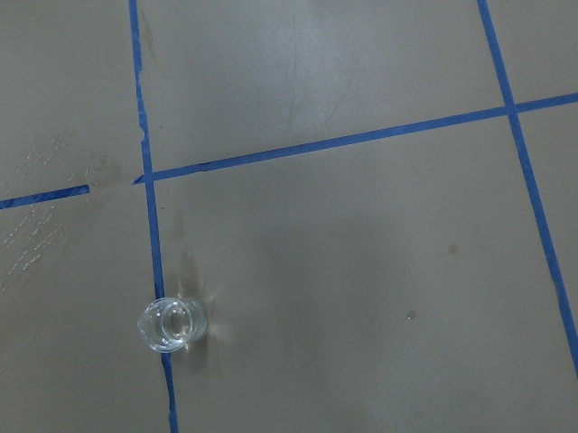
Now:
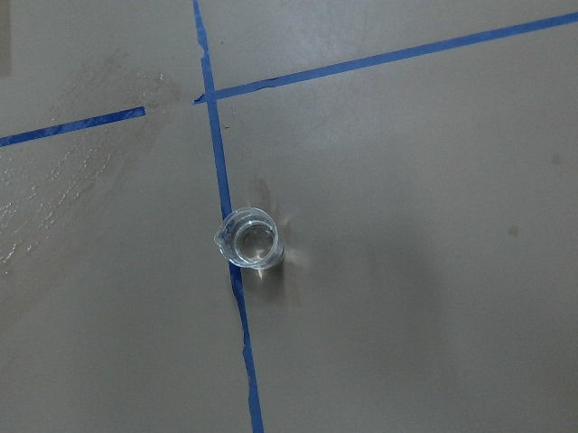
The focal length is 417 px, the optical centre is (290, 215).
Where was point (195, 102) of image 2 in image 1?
[134, 182]
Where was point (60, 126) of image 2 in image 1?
[12, 200]
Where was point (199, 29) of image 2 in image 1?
[140, 112]
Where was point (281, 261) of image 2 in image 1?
[205, 335]
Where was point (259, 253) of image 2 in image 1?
[185, 329]
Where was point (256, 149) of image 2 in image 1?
[187, 229]
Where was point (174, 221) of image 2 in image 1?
[112, 294]
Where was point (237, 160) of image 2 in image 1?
[170, 239]
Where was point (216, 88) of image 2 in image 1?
[153, 170]
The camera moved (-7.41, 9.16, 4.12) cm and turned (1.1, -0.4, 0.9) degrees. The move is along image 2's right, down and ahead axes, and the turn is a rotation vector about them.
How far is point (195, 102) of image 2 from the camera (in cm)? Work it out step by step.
In image 1: (134, 182)
Lens distortion: small
Corrected for the turn = (134, 182) rotated by (-1.1, 0.4, -0.9) degrees = (137, 193)
Shift in y = 193 - 102 = 91 px
Pixels from centre = 193 - 215 = -22 px
Depth = (focal length * move down - pixels from centre * move ahead) / shift = (417 * 9.16 - (-22) * 4.12) / 91 = (3819.72 - (-90.64)) / 91 = 3910.36 / 91 = 43.0 cm
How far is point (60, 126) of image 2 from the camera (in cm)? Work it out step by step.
In image 1: (12, 200)
Lens distortion: small
Corrected for the turn = (12, 200) rotated by (-1.1, 0.4, -0.9) degrees = (16, 212)
Shift in y = 212 - 126 = 86 px
Pixels from centre = 212 - 215 = -3 px
Depth = (focal length * move down - pixels from centre * move ahead) / shift = (417 * 9.16 - (-3) * 4.12) / 86 = (3819.72 - (-12.36)) / 86 = 3832.08 / 86 = 44.6 cm
